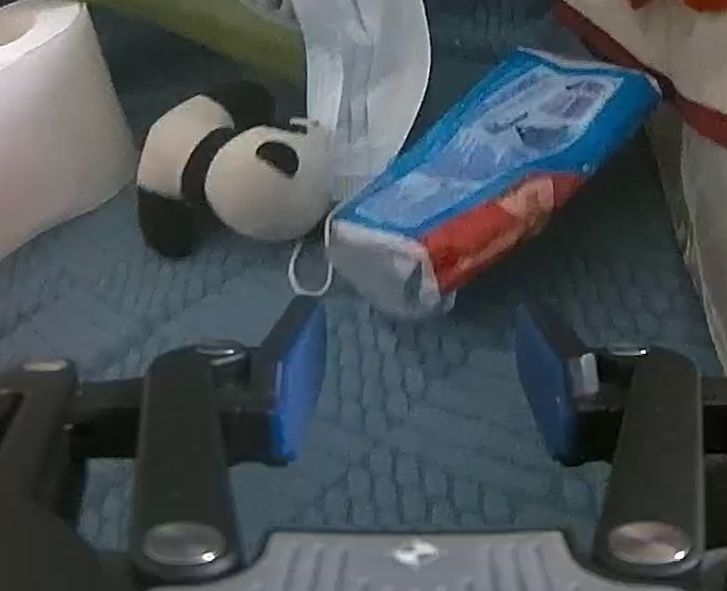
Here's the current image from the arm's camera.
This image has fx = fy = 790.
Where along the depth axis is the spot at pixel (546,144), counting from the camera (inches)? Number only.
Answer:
13.0
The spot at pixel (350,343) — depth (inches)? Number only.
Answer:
13.6
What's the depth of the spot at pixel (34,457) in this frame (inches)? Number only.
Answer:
2.9
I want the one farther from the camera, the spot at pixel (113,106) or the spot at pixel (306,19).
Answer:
spot at pixel (113,106)
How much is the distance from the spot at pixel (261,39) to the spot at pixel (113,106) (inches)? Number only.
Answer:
4.0
